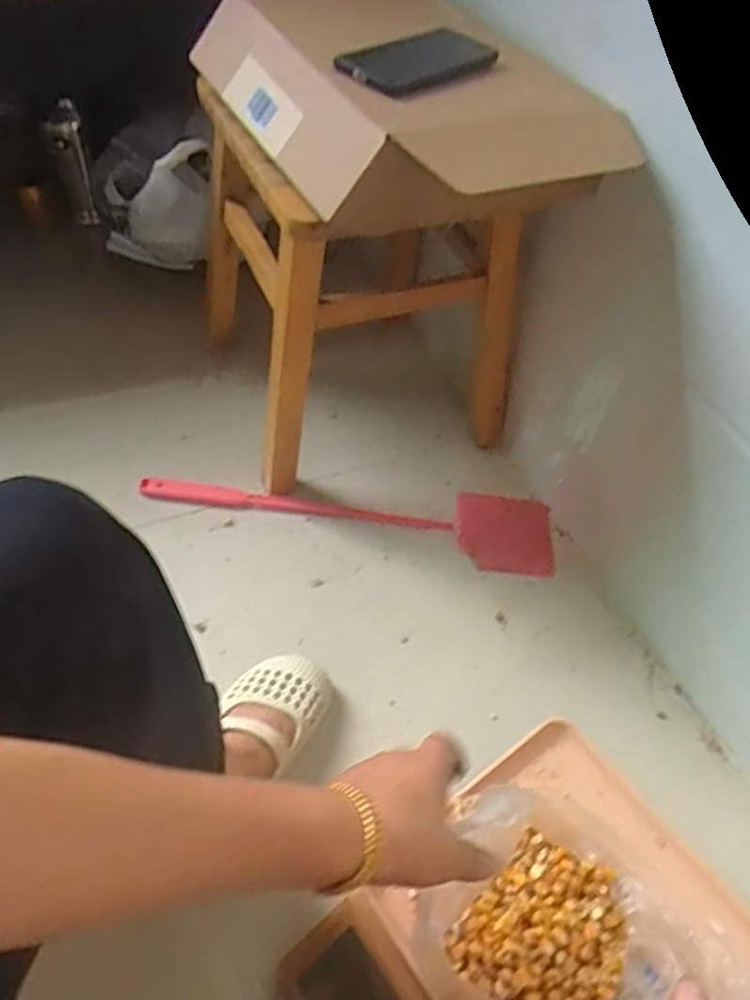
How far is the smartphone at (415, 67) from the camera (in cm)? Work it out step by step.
Opposite edges: (352, 80), (488, 45)
Physical size across the view ≈ 13.3 cm
Apparent size = √((488 − 352)² + (80 − 45)²) = 140 px
Focal length ≈ 710 px
Depth = focal length × physical size ÷ apparent size = 710 × 13.3 ÷ 140 = 67.5 cm
